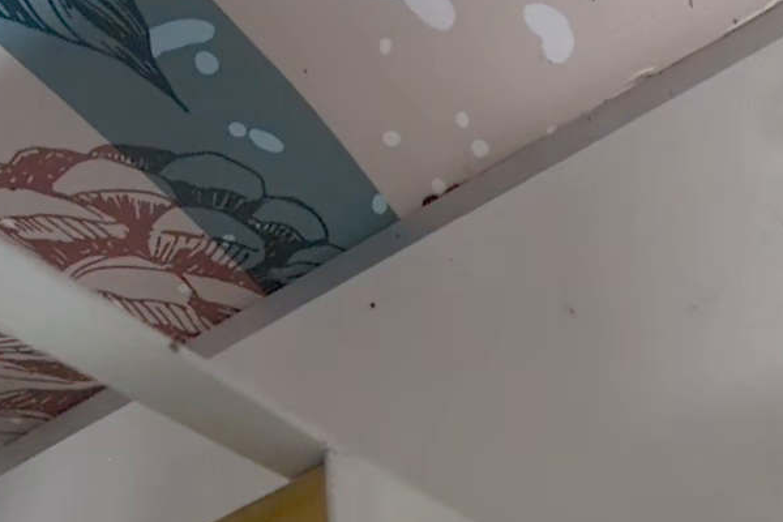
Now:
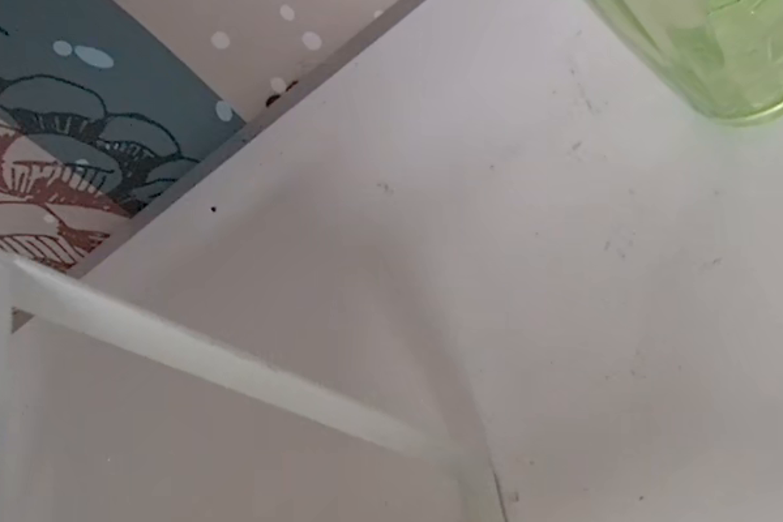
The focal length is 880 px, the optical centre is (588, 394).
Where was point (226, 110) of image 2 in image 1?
[382, 204]
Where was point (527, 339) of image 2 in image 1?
[739, 495]
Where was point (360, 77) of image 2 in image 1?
[542, 195]
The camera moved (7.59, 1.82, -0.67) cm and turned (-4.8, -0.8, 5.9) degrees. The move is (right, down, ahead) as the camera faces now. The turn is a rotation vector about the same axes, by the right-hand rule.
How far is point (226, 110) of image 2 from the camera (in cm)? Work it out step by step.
In image 1: (382, 204)
Lens distortion: small, but non-square pixels can throw off triangulation
Depth ≈ 45.2 cm
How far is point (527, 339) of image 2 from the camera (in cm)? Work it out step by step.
In image 1: (739, 495)
Lens distortion: small
With the camera's turn undone = (739, 495) rotated by (4.8, 0.8, -5.9) degrees = (757, 405)
Parallax in x = 757 - 527 = 230 px
Pixels from centre = 757 - 588 = 169 px
Depth = (focal length × move right - pixels from centre × move ahead) / parallax = (880 × 7.59 - 169 × (-0.67)) / 230 = (6679.2 - (-113.23)) / 230 = 6792.43 / 230 = 29.5 cm
